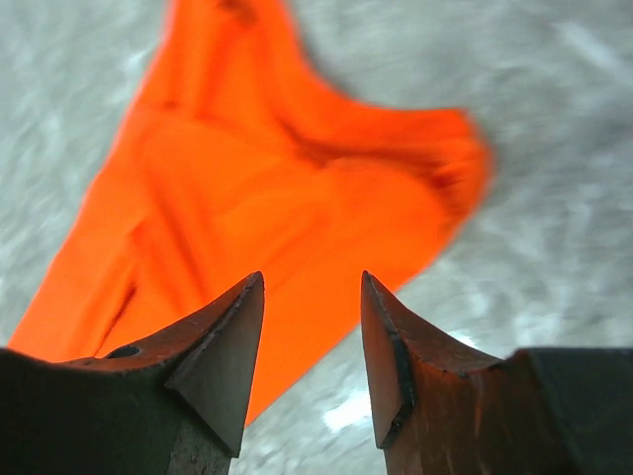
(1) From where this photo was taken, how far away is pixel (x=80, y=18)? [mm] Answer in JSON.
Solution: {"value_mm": 319}
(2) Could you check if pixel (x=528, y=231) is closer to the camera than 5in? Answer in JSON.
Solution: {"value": false}
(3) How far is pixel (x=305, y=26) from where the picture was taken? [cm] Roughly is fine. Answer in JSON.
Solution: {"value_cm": 24}
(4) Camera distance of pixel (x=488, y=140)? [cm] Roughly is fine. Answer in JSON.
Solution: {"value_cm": 20}
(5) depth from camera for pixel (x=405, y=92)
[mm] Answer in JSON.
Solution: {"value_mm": 218}
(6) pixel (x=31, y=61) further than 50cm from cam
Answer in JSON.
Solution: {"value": false}
